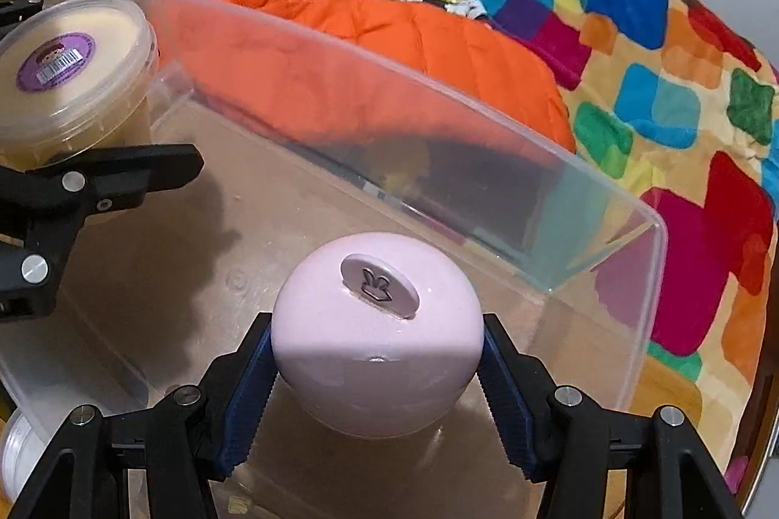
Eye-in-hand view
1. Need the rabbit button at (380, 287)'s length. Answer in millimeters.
21 millimeters
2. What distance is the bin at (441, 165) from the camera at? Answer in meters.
0.142 meters
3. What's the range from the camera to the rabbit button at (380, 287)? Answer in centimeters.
8.9 centimeters
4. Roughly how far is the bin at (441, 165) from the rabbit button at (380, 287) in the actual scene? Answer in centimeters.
6.9 centimeters
